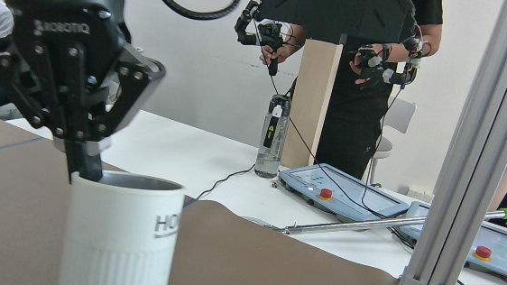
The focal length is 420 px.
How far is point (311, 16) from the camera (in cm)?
119.3
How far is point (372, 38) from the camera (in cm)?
113.5
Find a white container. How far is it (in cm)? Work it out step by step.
Location: (124, 216)
Edge pixels: (64, 244), (171, 257)
Size in pixels = √((171 − 64)² + (257 − 244)²) = 108 px
Real size ≈ 7.6 cm
Depth = focal length × real size / size in pixels = 420 × 7.6 / 108 = 29.6 cm
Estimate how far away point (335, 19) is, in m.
1.165
